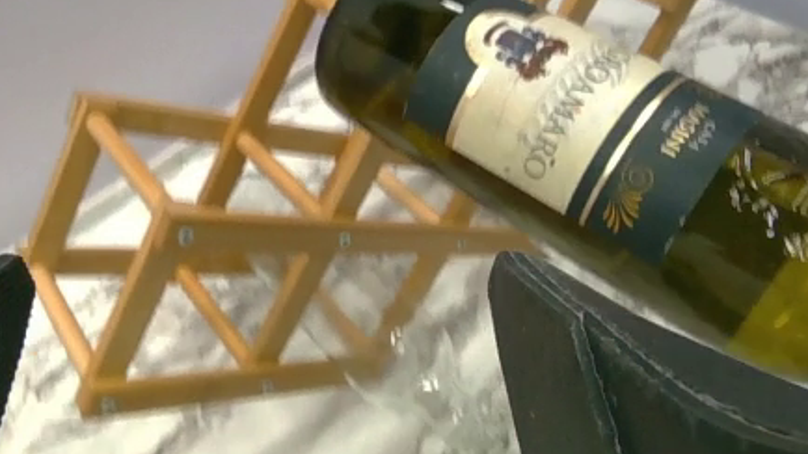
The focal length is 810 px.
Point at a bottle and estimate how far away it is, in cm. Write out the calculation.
Position in the image: (637, 168)
Edge pixels: (595, 268), (686, 76)
Apparent size = sqrt((686 - 595)**2 + (268 - 76)**2) = 212 px
Physical size ~ 6.6 cm
Distance = focal length * physical size / apparent size = 810 * 6.6 / 212 = 25.2 cm
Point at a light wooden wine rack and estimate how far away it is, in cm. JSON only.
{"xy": [205, 237], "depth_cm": 38.4}
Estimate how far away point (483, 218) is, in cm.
52.8
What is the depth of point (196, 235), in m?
0.381
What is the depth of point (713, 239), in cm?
23.2
